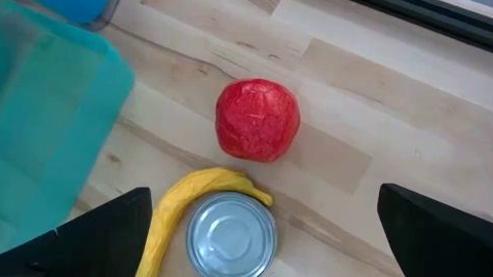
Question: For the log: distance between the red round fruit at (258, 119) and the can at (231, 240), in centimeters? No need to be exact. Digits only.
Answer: 12

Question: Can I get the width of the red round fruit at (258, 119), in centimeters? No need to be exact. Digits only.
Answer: 7

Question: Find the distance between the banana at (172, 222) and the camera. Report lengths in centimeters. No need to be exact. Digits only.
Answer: 33

